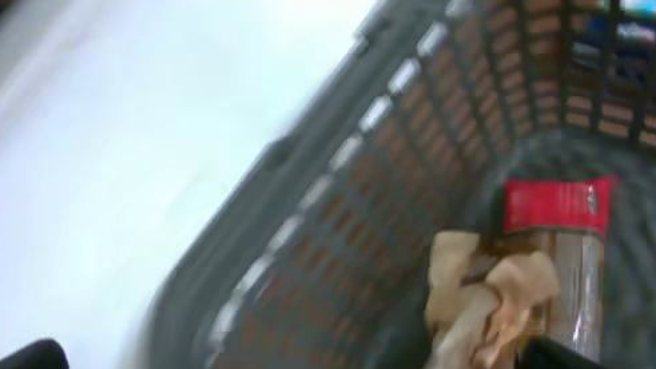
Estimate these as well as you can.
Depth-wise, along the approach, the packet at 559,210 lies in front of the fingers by 27.5 cm.
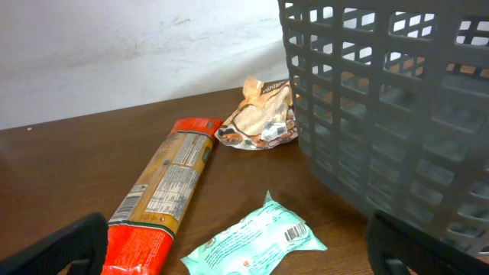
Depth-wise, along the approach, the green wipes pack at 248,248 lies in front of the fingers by 9.2 cm.
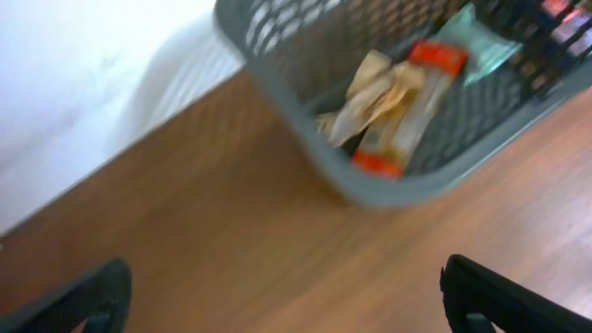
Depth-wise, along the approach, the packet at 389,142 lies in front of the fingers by 34.8 cm.
